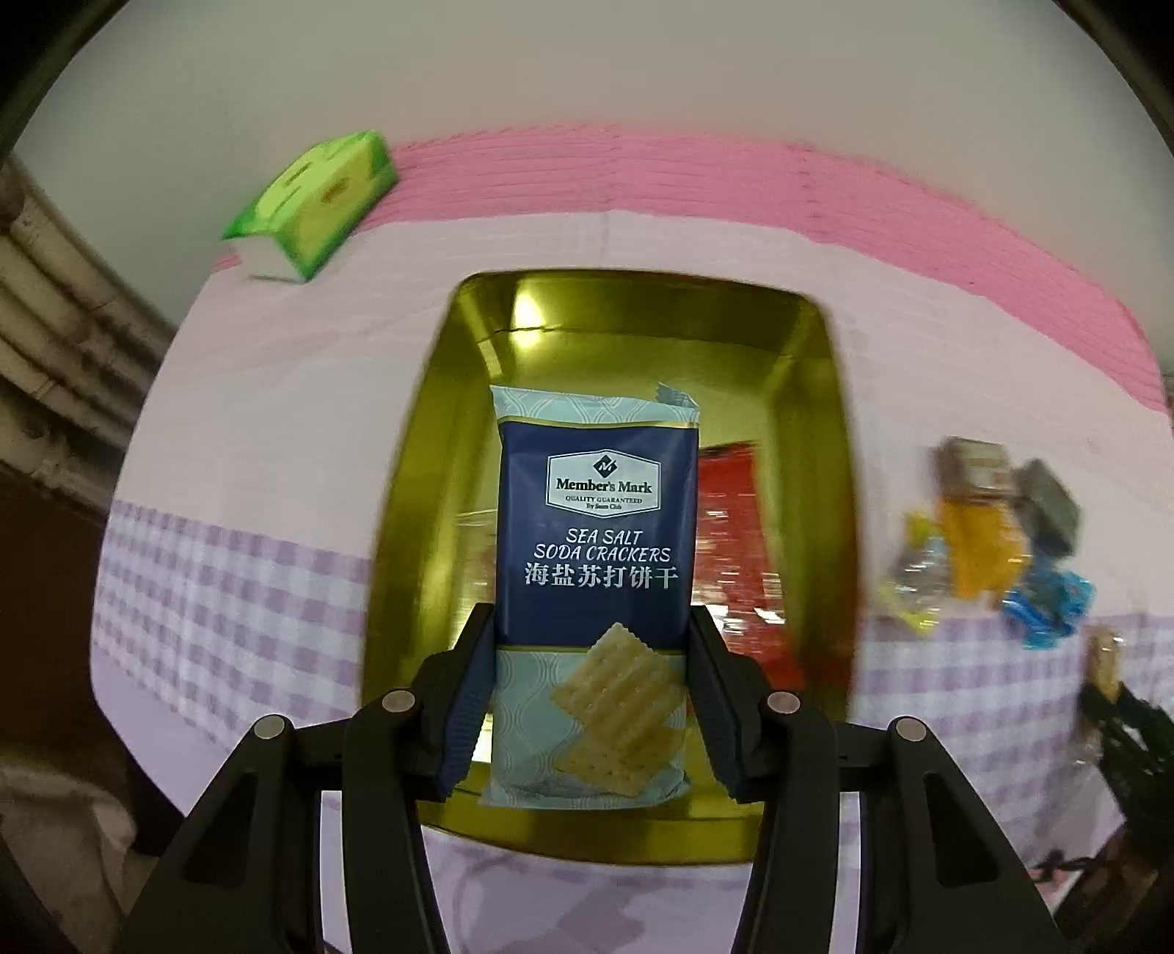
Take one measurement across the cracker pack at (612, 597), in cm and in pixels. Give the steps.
Real size: about 4.6 cm
Endpoints: (496, 595), (689, 599)
Size in pixels = sqrt((689 - 496)^2 + (599 - 595)^2) = 193 px
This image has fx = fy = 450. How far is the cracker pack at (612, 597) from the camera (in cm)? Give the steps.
Depth = focal length * real size / size in pixels = 450 * 4.6 / 193 = 10.7 cm
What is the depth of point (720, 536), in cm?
18.3
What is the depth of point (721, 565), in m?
0.18
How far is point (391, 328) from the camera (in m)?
0.25
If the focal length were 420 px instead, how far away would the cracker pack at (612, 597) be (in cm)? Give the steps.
Depth = focal length * real size / size in pixels = 420 * 4.6 / 193 = 10.0 cm
